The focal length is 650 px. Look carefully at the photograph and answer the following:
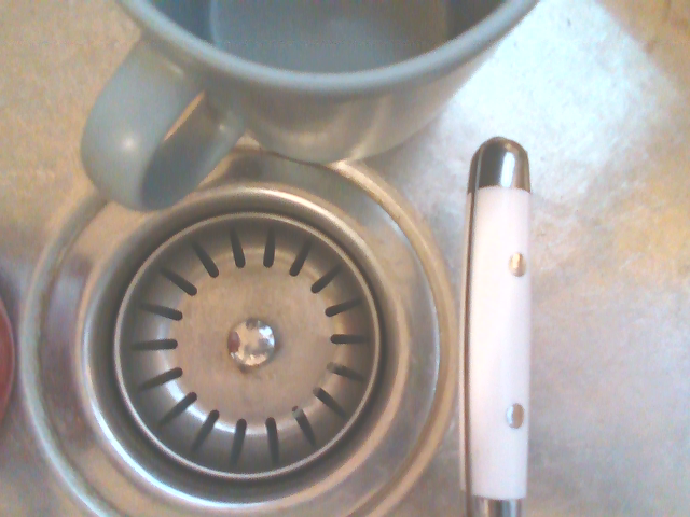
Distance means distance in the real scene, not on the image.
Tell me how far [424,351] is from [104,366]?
3.64 inches

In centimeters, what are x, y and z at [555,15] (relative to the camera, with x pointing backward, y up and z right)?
(-19.7, 7.1, 6.3)

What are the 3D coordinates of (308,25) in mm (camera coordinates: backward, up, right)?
(-195, 68, -11)

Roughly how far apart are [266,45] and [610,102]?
103 millimetres

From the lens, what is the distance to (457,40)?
0.354ft

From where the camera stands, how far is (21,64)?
19.9cm

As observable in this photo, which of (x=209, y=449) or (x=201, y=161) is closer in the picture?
(x=201, y=161)

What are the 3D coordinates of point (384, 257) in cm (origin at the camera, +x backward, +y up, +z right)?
(-19.0, -0.1, 1.1)

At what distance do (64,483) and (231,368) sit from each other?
2.13 inches

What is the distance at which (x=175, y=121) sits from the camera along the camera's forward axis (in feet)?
0.39

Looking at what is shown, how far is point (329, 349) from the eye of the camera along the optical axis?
0.20m

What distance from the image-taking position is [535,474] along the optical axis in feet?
0.62

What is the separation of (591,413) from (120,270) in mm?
142

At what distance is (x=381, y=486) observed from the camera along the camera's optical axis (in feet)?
0.60

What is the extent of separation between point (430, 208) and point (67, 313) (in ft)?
0.36

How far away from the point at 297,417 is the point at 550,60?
131mm

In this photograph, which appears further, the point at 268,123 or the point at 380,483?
the point at 380,483

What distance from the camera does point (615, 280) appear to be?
0.628 feet

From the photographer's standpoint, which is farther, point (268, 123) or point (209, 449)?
point (209, 449)

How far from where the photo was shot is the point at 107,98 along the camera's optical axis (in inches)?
4.56

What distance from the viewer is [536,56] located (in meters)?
0.20
